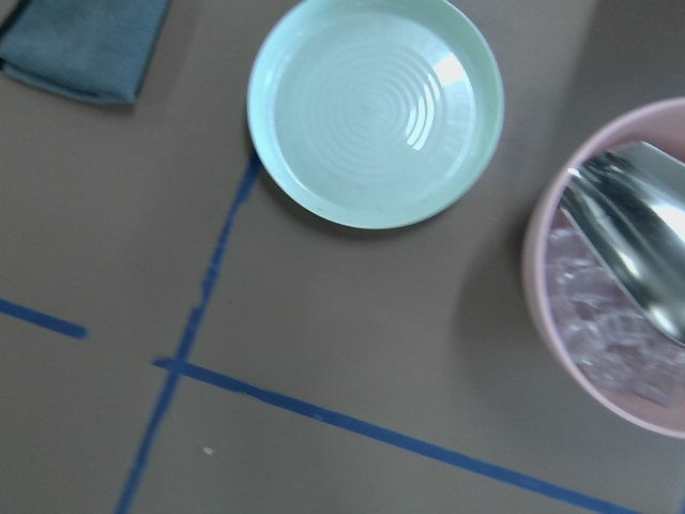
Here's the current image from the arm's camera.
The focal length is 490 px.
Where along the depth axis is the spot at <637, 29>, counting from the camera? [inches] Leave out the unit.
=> 15.3
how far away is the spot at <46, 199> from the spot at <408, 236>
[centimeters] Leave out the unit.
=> 27.6
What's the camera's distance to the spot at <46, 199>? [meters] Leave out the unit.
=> 0.374
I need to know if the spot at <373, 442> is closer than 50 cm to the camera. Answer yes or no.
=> Yes.
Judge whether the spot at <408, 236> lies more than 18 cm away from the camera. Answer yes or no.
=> Yes.
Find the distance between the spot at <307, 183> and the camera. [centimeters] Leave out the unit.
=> 37.1
